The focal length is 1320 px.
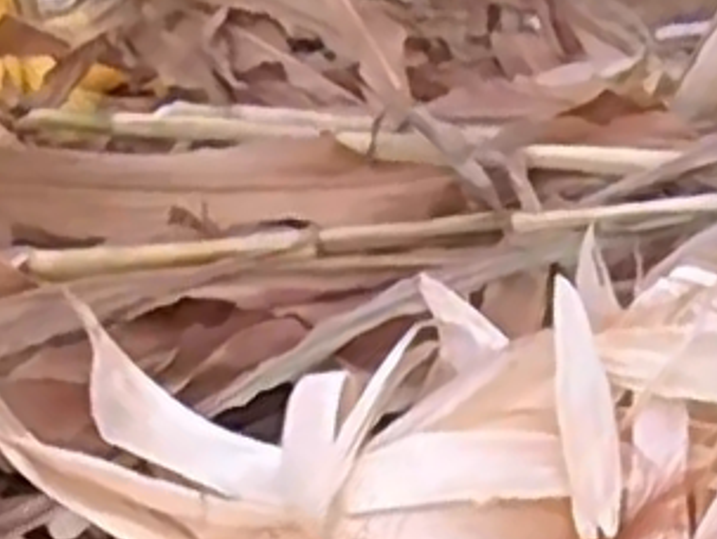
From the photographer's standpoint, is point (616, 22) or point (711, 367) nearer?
point (711, 367)

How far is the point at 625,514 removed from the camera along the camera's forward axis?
2.624 feet

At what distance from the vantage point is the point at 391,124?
1.220 m

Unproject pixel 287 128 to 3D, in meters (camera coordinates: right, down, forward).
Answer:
(-0.066, -0.132, 1.254)

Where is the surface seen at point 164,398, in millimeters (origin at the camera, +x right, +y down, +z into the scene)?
(-140, 94, 971)

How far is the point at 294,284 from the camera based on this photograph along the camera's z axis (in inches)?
42.92

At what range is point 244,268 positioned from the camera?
43.50 inches

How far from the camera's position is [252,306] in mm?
1083

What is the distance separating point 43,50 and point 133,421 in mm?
800

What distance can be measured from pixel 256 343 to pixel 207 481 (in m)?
0.173

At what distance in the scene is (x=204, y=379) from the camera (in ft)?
3.302

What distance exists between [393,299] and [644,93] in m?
0.494

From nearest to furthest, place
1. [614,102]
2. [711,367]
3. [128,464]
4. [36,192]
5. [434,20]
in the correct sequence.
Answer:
[711,367] → [128,464] → [36,192] → [614,102] → [434,20]

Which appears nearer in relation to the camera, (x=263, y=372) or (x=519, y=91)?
(x=263, y=372)

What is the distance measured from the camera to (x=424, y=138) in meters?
1.164

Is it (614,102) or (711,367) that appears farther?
(614,102)

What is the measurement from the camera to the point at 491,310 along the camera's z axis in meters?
1.000

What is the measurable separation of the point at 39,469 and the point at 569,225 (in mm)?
431

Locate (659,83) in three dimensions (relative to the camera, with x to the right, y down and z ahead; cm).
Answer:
(32.0, -19.8, 139.6)

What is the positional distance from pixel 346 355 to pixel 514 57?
68.8 centimetres

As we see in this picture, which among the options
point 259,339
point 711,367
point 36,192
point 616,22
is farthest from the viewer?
point 616,22

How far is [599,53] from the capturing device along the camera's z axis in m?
1.608

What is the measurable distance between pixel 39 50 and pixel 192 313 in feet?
2.188
